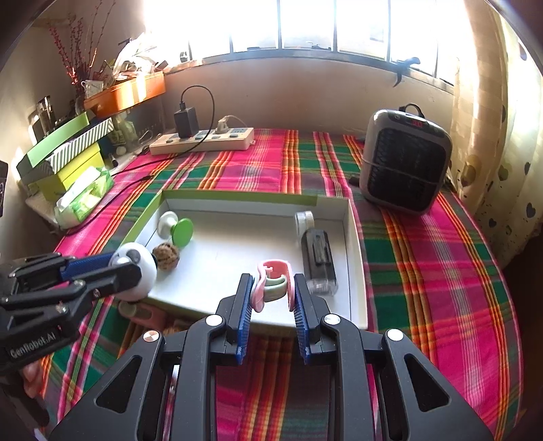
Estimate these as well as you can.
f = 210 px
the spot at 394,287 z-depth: 17.9 centimetres
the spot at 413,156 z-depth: 19.4 centimetres
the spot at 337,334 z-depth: 6.9 centimetres
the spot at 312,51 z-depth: 36.8 centimetres
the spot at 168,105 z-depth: 53.2 centimetres
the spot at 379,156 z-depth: 21.9 centimetres
